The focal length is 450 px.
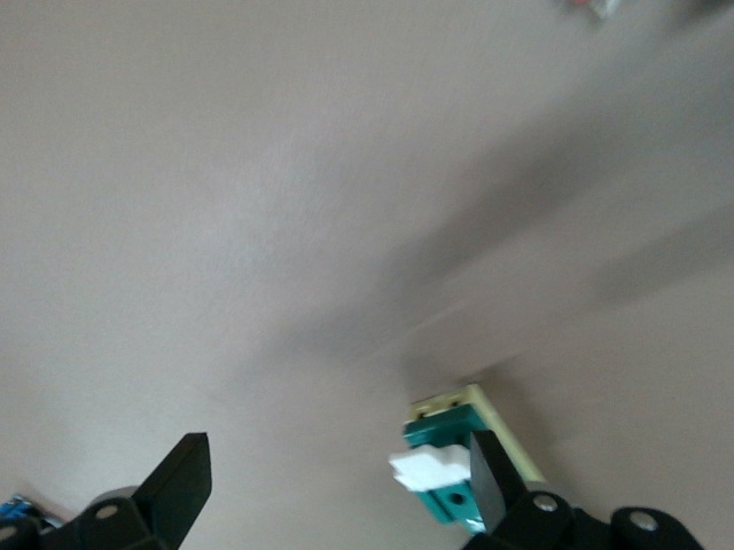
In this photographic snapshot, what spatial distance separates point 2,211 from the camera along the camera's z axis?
29.3 cm

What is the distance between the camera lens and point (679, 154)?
0.167m

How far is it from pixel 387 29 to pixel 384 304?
12.8 cm

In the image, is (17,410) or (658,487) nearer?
(658,487)

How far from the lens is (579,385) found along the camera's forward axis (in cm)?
22.4

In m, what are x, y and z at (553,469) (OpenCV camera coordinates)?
(0.106, 0.111, 0.254)

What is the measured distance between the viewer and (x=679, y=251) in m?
0.182

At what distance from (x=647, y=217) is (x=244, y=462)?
12.20 inches

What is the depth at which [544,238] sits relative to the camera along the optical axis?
196 mm

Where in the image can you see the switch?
[460,457]

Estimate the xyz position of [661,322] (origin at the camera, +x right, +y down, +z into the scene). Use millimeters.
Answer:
(131, 21, 198)

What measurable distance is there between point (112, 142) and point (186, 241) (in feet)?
0.214

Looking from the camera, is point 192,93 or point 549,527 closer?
point 549,527

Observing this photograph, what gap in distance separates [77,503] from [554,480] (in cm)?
47.0

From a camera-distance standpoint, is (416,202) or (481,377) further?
(481,377)

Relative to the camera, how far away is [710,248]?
0.179m

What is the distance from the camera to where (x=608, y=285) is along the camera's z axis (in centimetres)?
19.7

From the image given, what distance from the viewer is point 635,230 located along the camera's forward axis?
0.184 meters
